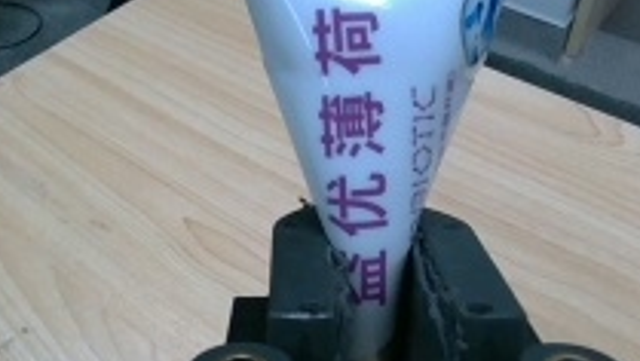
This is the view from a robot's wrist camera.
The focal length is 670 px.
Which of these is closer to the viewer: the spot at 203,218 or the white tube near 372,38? the white tube near 372,38
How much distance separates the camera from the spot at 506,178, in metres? 0.316 m
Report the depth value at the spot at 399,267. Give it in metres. 0.092 m
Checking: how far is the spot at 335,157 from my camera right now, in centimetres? 8.6 cm
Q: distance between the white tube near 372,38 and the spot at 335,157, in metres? 0.016 m
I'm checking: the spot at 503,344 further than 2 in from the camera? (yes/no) yes
